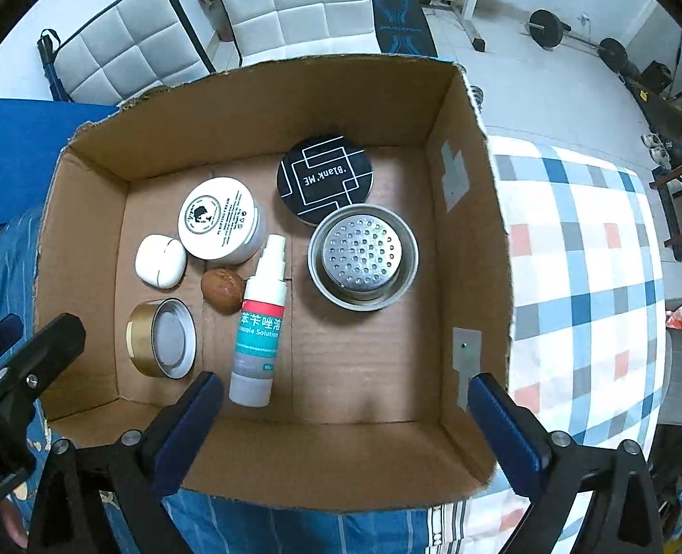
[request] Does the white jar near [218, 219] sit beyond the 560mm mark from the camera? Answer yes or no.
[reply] no
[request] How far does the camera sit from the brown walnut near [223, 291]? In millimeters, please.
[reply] about 247mm
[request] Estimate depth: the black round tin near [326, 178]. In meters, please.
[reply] about 0.240m
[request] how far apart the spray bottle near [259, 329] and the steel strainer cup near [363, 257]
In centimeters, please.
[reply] about 10.0cm
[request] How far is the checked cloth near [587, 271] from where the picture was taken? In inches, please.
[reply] about 8.6in
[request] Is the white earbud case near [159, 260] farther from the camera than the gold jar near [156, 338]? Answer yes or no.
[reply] yes
